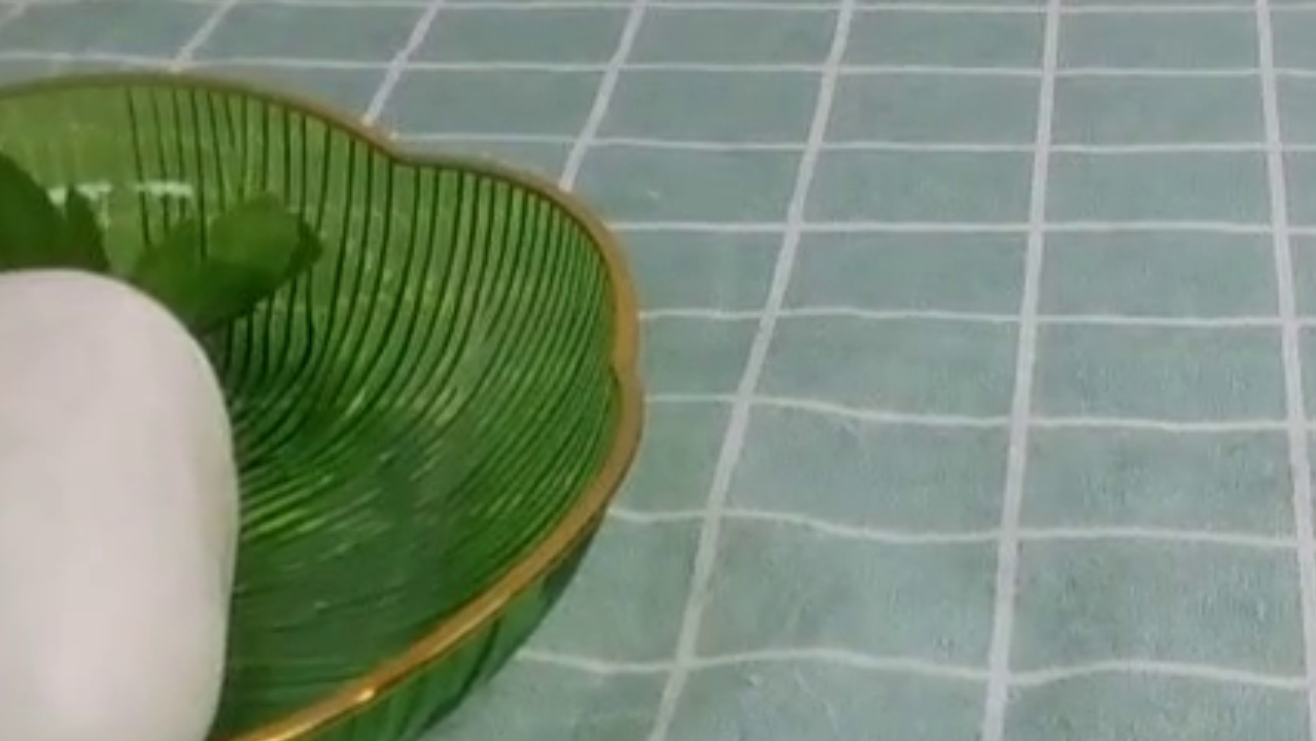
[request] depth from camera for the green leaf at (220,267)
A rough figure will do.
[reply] 0.49 m
